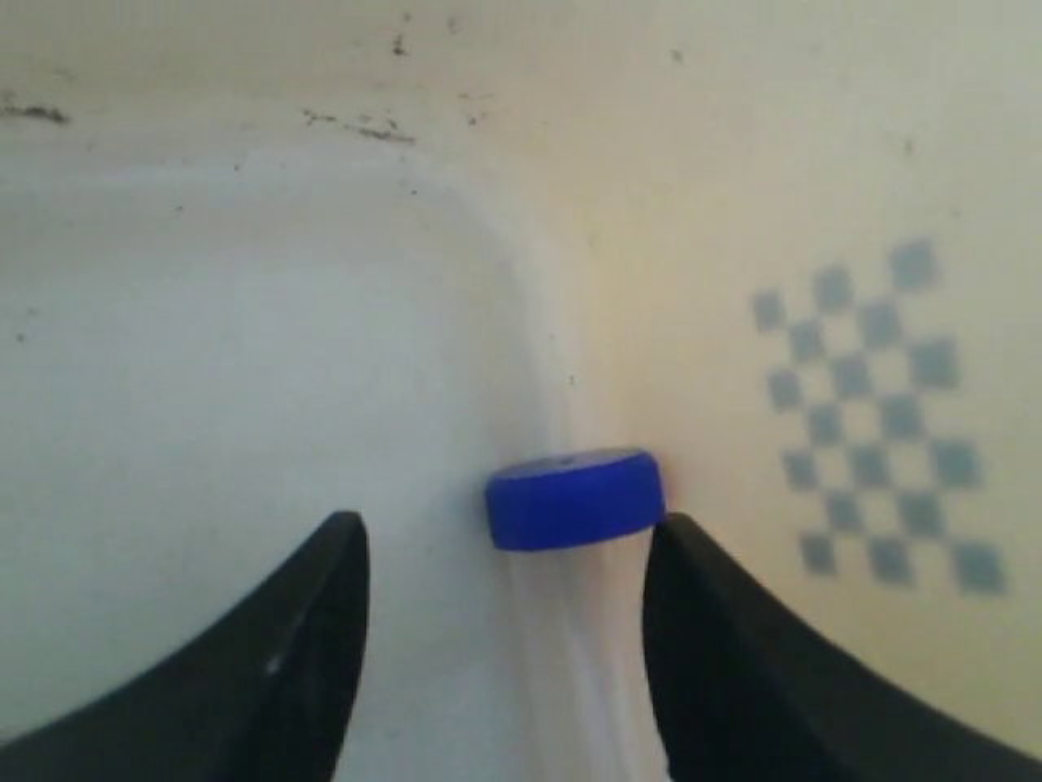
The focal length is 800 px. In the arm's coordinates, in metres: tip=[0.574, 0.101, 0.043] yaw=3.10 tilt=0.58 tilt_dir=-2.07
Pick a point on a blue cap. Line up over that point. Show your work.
Blue cap: pixel (595, 496)
Spot straight below the gripper: (457, 549)
Gap right in the image ≈ 0.020 m
Gap up in the image ≈ 0.011 m
Image right, in the arm's axes = (cos(yaw), sin(yaw)) = (cos(3.10), sin(3.10)) = (-0.999, 0.042)
Image up, in the arm's axes = (-sin(yaw), cos(yaw)) = (-0.042, -0.999)
Move = gap right · image right + gap up · image up = 0.020 · (-0.999, 0.042) + 0.011 · (-0.042, -0.999) = (-0.020, -0.010) m
Target = tip + move = (0.574, 0.101) + (-0.020, -0.010) = (0.554, 0.091) m
Length of the move = √((-0.020)² + (-0.010)²) = 0.022 m
Lined up before moving (within 0.02 m)? 0.022 ≥ 0.02, so no
